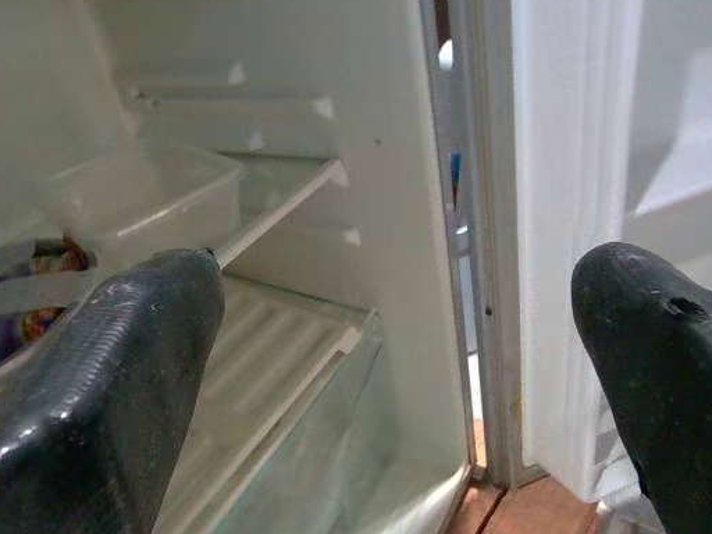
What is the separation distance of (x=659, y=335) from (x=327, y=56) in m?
0.403

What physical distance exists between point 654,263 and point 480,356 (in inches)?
19.67

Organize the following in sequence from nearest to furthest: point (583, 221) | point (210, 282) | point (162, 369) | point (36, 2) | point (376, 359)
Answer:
point (162, 369) < point (210, 282) < point (583, 221) < point (36, 2) < point (376, 359)

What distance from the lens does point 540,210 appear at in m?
0.430

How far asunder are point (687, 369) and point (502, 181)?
0.394m

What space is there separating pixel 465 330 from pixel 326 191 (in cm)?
19.1

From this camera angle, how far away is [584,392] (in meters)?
0.494

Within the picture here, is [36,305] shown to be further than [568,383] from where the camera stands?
No

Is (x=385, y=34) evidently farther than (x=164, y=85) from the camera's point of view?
No

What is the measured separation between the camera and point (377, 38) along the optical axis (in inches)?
15.91

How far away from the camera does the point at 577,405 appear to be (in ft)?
1.681

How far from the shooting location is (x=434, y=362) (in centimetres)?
59.6

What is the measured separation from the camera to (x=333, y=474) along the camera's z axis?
1.945 feet

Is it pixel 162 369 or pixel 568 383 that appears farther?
pixel 568 383

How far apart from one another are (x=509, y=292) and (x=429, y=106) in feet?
0.626

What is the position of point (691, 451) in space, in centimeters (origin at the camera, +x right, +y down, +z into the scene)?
(4.2, 2.3, 6.9)

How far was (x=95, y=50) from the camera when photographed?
21.28 inches

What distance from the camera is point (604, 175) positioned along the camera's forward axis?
0.363 meters

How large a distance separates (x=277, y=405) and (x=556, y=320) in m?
0.251

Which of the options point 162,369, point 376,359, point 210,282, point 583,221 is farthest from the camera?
point 376,359

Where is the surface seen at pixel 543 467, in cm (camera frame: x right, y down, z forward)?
(20.8, 22.3, 62.8)

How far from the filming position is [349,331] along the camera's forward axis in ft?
1.833

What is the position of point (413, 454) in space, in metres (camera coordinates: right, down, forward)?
(0.073, 0.234, 0.714)
